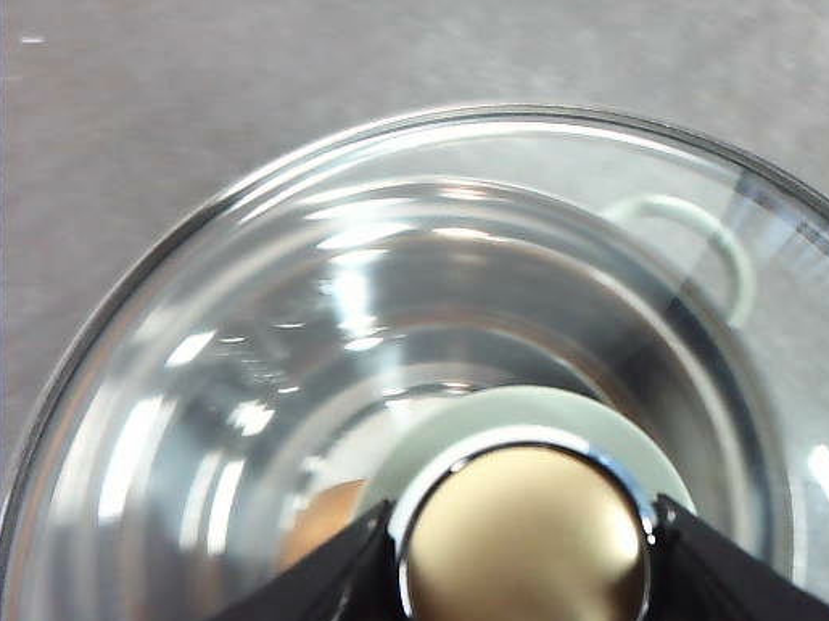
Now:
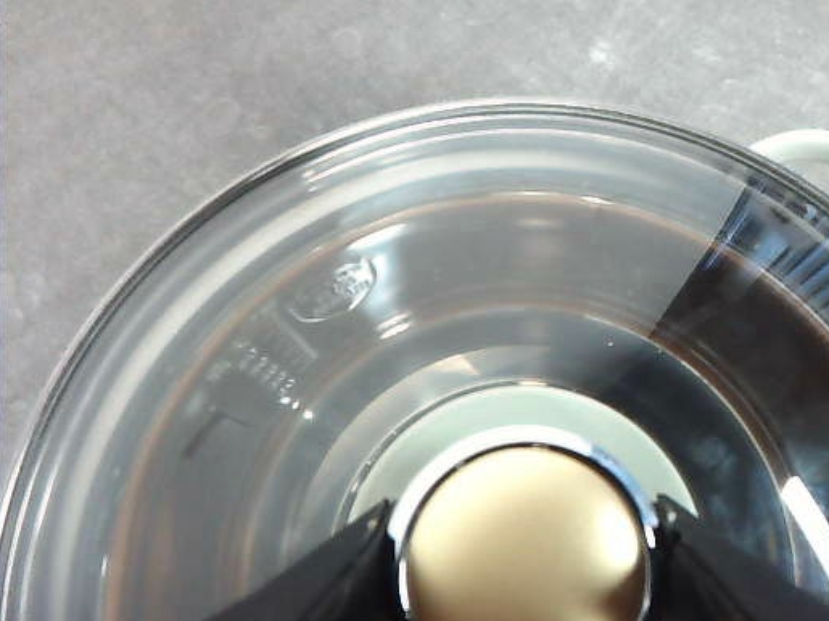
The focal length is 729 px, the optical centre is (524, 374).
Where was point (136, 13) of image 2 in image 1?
[120, 77]
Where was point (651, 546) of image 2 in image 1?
moved
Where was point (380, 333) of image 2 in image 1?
[337, 328]
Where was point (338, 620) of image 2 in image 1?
on the gripper
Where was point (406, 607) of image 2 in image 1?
moved
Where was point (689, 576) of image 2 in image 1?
on the gripper
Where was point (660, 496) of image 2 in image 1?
moved
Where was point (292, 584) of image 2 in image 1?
on the gripper
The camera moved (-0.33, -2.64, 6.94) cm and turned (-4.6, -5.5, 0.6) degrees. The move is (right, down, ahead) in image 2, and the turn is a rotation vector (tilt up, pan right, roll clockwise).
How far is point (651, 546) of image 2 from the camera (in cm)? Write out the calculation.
Same point in image 1: it moved, so can't triangulate
Estimated depth ≈ 13.4 cm
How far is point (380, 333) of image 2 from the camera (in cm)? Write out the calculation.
Same point in image 1: (337, 328)
Lens distortion: small
With the camera's turn undone = (337, 328) rotated by (4.6, 5.5, -0.6) degrees = (408, 272)
Disparity in y = 272 - 333 = -61 px
Pixels from centre = 272 - 374 = -102 px
Depth = (focal length * move down - pixels from centre * move ahead) / disparity = (729 * (-2.64) - (-102) * 6.94) / (-61) = (-1924.56 - (-707.88)) / (-61) = -1216.68 / (-61) = 19.9 cm
